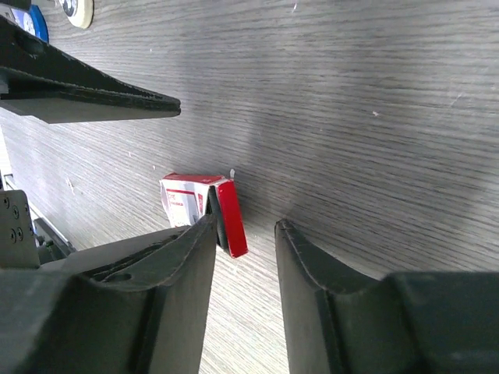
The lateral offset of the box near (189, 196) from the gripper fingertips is thirty-one millimetres to the left.
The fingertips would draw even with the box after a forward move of twenty-three millimetres.
